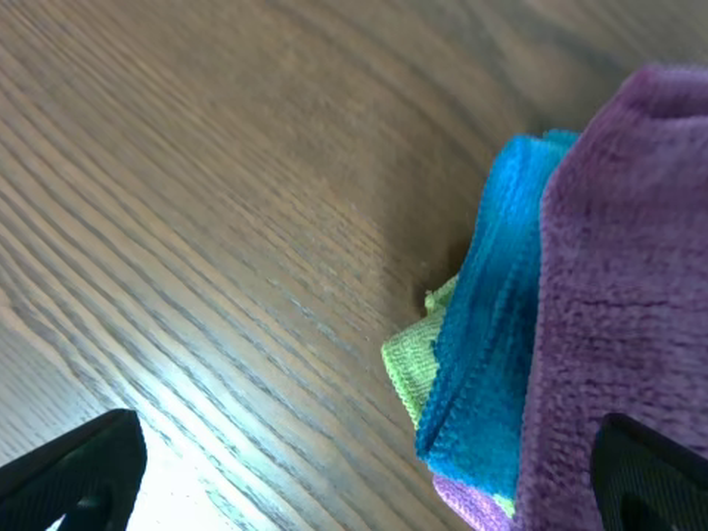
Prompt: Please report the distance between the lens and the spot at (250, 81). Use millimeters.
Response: 229 mm

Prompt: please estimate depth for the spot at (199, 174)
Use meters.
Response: 0.226 m

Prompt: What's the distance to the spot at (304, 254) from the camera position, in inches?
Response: 8.8 in

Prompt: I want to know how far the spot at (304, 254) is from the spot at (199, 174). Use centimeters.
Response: 6.2 cm

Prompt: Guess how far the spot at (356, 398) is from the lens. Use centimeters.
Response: 21.8 cm

